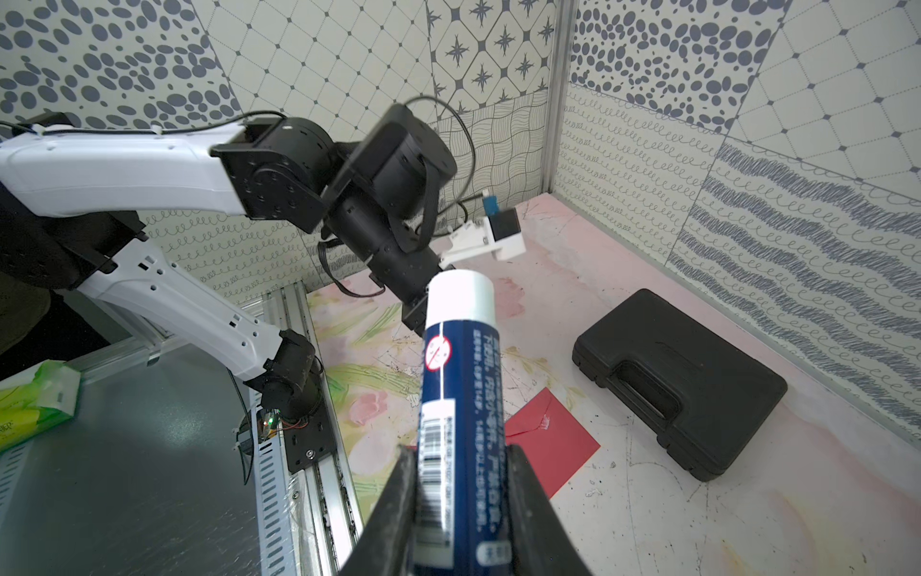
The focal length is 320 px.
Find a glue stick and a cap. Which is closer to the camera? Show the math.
Glue stick: at (462, 543), depth ≈ 6.6 cm
Cap: at (462, 298), depth ≈ 10.1 cm
Depths: 6.6 < 10.1
Answer: glue stick
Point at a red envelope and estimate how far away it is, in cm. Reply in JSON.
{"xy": [558, 445], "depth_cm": 48.0}
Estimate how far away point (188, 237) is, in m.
0.60
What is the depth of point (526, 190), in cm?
96.5
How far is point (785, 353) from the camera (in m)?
0.56
